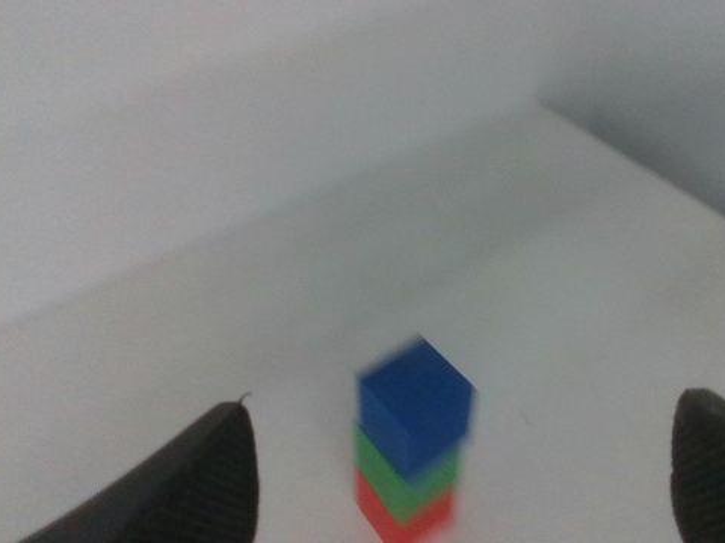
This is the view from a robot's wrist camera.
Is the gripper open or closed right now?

The gripper is open, with its fingers spread apart.

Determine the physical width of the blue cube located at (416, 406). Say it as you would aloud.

Seventy millimetres

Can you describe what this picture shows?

A slightly blurry view shows a blue, a green and a red block stacked on a pale surface, with dark gripper fingers on either side.

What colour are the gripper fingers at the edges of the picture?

The gripper fingers are black.

